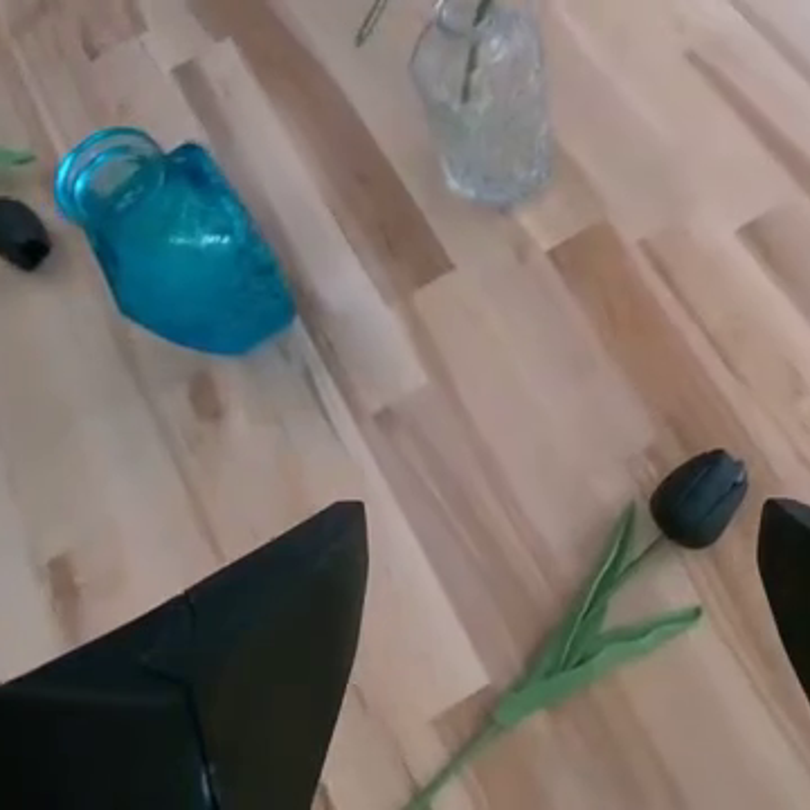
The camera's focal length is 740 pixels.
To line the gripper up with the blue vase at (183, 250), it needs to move 14.7 centimeters left.
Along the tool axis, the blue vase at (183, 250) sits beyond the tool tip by 21.9 centimeters.
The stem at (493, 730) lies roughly 25.7 centimeters from the fingertips.
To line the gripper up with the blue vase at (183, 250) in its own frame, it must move 0.9 centimeters up.
